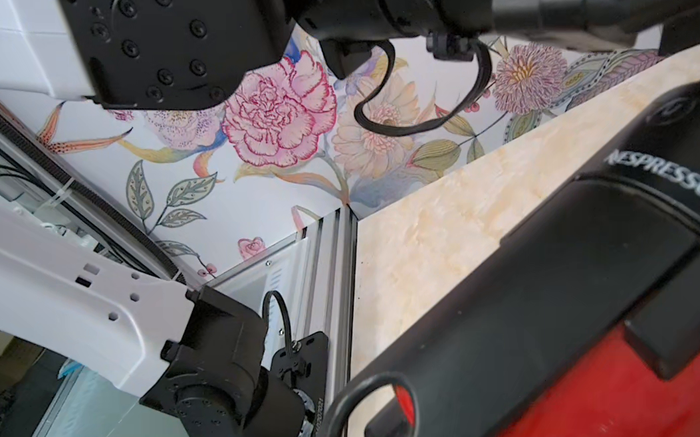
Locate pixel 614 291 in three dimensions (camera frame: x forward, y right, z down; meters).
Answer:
(0.093, 0.060, 0.015)

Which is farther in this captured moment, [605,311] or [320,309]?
[320,309]

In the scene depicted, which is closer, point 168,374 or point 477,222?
point 168,374

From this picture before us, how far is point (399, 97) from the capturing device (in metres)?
0.578

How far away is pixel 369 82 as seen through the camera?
569mm

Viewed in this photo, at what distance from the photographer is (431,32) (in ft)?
0.532

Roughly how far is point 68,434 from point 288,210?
0.442 m

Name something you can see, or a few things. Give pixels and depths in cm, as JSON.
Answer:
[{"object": "black top lever", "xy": [573, 296], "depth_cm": 9.7}]

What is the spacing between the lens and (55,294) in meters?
0.285

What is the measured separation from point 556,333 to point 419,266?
37.7 centimetres

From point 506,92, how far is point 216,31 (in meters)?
0.466

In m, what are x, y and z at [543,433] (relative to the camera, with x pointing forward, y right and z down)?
(0.090, 0.043, 0.044)

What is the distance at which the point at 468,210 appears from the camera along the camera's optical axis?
48.5 cm

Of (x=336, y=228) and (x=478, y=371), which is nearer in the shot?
(x=478, y=371)

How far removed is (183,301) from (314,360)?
0.166m

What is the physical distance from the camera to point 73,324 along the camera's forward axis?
290mm

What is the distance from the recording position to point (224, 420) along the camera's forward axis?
0.324m

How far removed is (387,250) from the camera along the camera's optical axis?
1.725 ft
